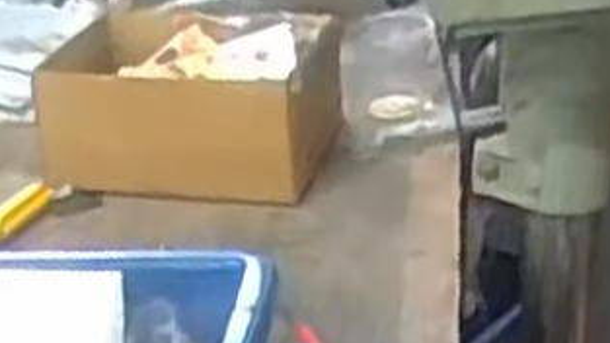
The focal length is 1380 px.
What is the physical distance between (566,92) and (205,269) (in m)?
0.21

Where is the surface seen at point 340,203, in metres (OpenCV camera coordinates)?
(0.018, 0.017, 0.720)

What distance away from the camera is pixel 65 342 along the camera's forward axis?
510mm

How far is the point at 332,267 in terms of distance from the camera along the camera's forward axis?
2.180 ft

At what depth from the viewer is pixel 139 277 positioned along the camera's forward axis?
52.1cm

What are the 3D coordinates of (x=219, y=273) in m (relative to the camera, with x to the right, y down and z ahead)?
(-0.033, 0.039, 0.524)

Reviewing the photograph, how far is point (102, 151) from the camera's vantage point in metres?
0.73

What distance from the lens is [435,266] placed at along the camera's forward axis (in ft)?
2.13

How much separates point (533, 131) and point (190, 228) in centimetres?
18.7

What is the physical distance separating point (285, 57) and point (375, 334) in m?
0.22

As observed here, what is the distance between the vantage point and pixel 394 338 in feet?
1.98

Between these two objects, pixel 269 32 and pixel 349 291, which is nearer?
pixel 349 291

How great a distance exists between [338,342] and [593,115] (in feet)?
0.54

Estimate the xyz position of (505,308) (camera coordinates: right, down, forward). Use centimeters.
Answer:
(22.2, 15.4, 157.4)

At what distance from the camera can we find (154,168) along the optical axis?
0.73m

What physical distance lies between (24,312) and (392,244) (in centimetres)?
22.2

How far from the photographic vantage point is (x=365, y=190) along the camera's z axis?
2.408 ft

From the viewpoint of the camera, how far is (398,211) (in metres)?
0.70

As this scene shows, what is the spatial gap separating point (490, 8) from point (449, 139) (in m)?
0.24

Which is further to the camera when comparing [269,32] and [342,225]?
[269,32]
